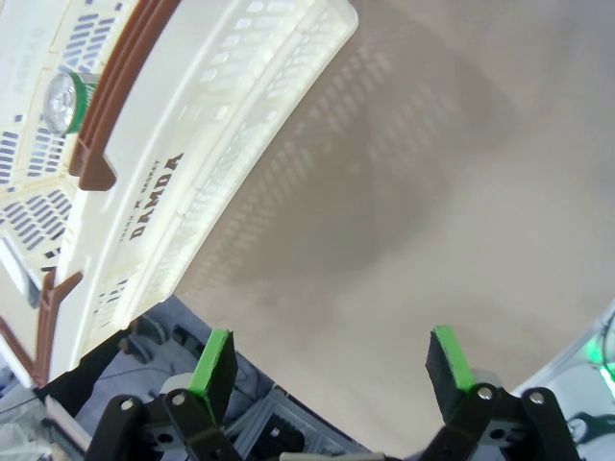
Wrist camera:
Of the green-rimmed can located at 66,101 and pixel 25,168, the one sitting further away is pixel 25,168.
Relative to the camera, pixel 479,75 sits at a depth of 23.8 cm.
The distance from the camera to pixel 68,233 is 15.4 cm.
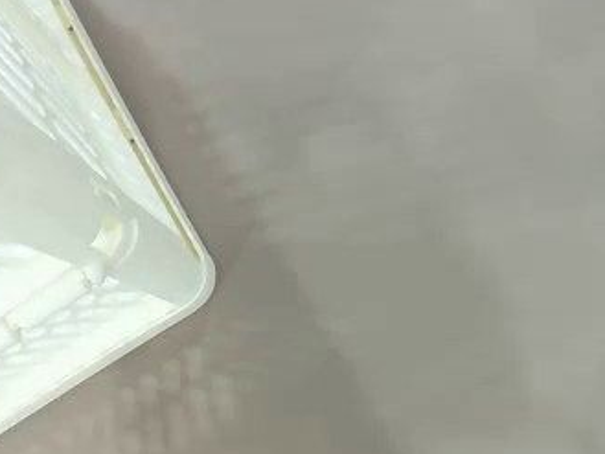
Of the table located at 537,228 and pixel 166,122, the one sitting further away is pixel 166,122.
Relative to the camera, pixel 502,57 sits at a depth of 27.1 cm.
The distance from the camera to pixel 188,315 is 26.5 cm.
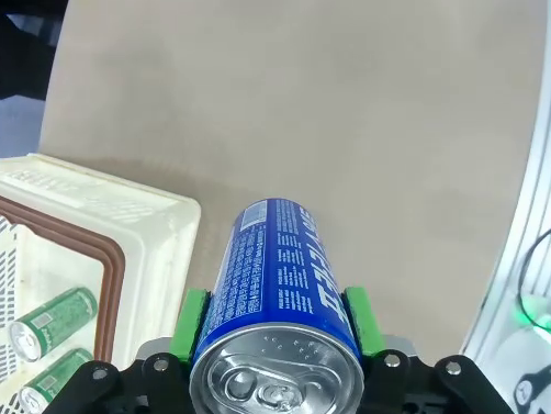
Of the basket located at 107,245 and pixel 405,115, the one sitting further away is pixel 405,115.
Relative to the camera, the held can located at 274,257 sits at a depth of 13.9 cm.
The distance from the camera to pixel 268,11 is 40.5 cm.
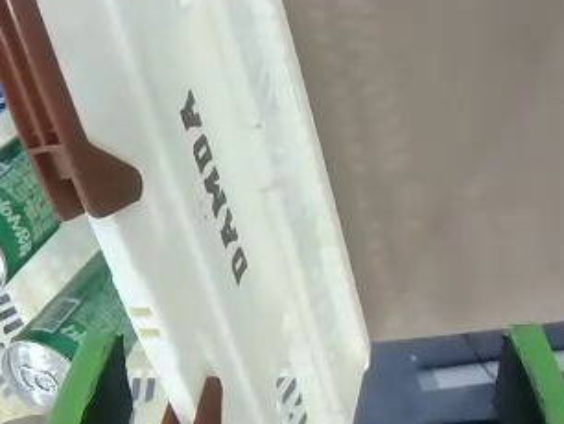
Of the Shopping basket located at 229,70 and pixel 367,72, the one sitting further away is pixel 367,72.
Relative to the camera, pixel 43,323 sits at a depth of 31.3 cm.
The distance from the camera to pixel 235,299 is 22.6 cm.
